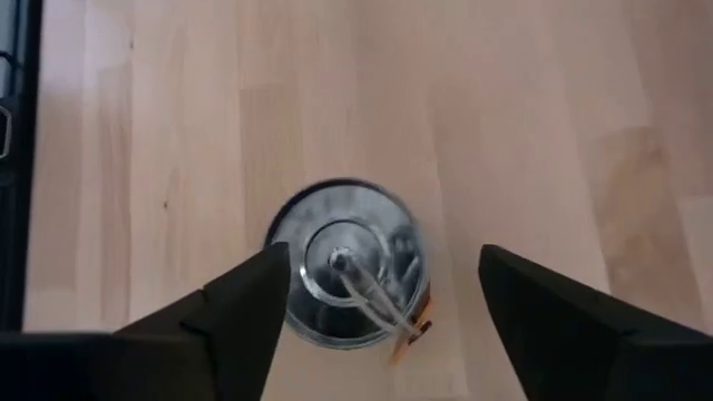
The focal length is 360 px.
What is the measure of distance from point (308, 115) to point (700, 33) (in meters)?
0.267

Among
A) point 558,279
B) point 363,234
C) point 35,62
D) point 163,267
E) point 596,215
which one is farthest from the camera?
point 35,62

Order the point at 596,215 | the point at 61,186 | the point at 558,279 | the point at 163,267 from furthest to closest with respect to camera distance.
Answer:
the point at 61,186 → the point at 163,267 → the point at 596,215 → the point at 558,279

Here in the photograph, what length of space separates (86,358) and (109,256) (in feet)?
0.956

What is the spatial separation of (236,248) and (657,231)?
27.6 cm

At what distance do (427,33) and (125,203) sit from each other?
0.872 ft

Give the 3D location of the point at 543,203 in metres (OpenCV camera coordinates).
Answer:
(0.123, 0.002, 0.233)

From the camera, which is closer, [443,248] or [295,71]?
[443,248]

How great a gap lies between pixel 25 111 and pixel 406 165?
1.078 feet

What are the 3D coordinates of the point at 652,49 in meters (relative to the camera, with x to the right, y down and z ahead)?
(0.199, -0.100, 0.238)

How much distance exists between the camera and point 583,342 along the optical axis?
65 millimetres

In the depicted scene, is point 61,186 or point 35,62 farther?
point 35,62

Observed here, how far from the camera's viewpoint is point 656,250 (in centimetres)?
21.8

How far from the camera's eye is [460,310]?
23.0 cm

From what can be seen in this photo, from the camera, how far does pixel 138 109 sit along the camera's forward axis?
0.963 ft

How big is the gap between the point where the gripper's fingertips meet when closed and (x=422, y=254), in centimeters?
5.7

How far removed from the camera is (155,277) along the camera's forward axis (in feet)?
0.876

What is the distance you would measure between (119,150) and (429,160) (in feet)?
0.807

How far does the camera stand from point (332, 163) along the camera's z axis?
0.852 ft

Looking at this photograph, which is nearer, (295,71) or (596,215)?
(596,215)

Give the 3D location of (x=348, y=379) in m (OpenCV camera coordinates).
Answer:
(-0.003, 0.117, 0.234)

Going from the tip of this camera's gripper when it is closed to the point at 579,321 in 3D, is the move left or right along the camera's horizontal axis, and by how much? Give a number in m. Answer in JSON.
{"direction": "right", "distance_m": 0.031}

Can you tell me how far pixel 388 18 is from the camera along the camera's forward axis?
27.2cm

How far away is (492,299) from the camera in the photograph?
98 mm

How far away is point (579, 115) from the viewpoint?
238mm

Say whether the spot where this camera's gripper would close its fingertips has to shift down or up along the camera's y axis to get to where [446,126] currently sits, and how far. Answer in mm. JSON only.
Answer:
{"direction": "up", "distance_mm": 70}

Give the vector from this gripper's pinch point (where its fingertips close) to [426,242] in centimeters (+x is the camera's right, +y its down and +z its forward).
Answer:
(3.8, 1.0, 13.1)
